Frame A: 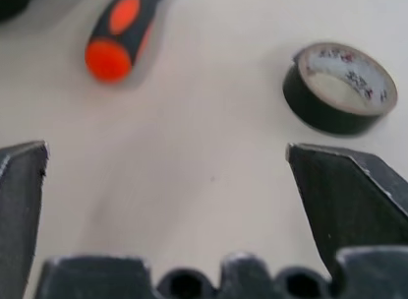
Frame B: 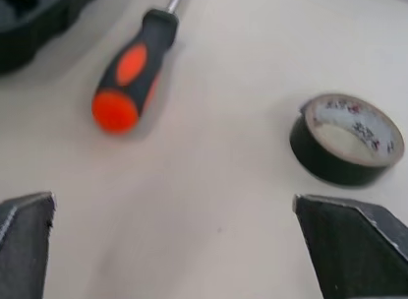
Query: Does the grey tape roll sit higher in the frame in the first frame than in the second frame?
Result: Yes
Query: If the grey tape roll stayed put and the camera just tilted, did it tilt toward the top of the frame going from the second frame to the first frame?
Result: No
